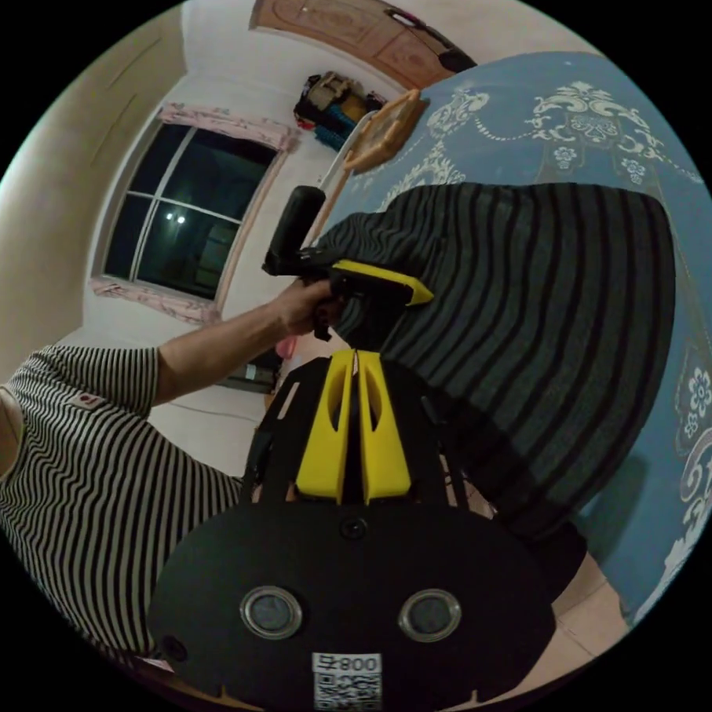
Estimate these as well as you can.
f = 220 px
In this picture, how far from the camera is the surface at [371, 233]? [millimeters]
430
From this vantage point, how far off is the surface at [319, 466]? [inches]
2.5
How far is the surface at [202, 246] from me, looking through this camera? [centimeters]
255.1
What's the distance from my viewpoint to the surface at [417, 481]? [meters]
0.061
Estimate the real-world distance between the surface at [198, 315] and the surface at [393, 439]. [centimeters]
338.9
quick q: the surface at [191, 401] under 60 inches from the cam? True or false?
false
